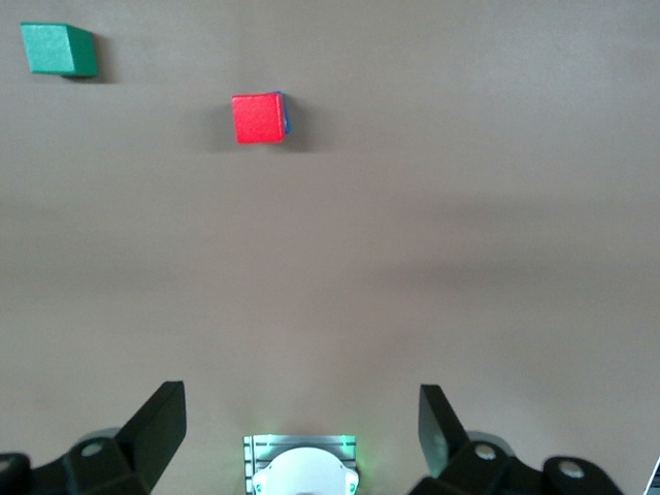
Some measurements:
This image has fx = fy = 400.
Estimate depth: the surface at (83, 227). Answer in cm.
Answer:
About 55.0cm.
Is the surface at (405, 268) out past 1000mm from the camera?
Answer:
No.
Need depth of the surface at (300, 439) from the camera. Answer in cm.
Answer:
About 69.6cm.
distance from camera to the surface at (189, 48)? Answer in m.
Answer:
About 0.483m.
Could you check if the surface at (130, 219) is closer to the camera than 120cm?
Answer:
Yes.
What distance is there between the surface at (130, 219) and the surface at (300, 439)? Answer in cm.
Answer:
About 46.1cm.
